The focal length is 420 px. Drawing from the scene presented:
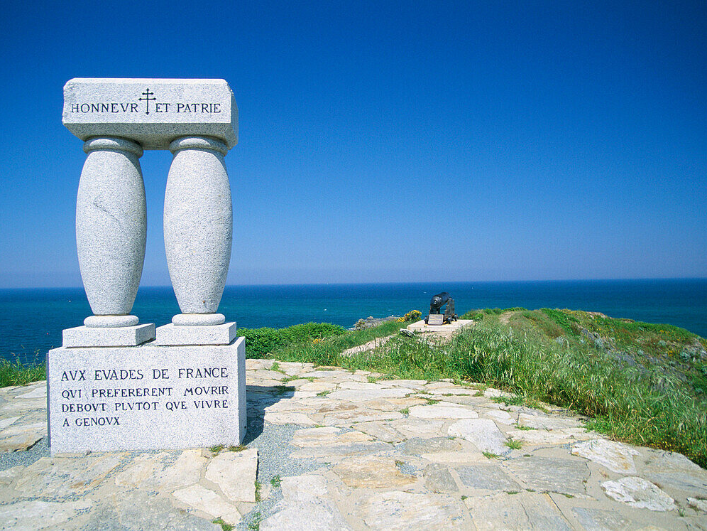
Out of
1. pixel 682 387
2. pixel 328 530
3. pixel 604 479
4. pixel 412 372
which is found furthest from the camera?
pixel 412 372

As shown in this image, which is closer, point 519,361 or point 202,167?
point 202,167

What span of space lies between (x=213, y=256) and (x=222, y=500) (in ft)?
5.81

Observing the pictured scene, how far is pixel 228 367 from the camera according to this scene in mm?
3343

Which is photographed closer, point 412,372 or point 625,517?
point 625,517

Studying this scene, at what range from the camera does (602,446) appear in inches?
132

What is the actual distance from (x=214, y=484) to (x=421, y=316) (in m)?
17.9

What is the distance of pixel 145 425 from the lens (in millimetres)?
3343

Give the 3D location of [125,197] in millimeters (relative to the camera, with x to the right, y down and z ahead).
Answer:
(-1862, -549, 3425)

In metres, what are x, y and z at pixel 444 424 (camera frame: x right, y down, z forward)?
(0.85, 1.49, 3.94)

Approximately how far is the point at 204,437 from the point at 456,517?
2.01m

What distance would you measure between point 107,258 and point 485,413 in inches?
149

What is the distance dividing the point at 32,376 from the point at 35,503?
15.9 ft

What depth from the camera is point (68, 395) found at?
3.29 metres

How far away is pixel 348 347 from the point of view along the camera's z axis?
34.7 ft

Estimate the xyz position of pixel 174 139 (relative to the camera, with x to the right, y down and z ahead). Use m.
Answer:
(-1.55, -1.08, 3.62)

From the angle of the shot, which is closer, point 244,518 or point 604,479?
point 244,518

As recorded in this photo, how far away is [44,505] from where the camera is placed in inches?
100

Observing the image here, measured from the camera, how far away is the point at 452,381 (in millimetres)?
5704

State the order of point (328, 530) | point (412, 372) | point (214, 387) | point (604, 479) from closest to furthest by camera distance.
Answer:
1. point (328, 530)
2. point (604, 479)
3. point (214, 387)
4. point (412, 372)

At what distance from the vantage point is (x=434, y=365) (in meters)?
6.47

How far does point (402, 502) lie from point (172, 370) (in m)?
1.99

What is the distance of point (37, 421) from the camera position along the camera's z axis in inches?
162
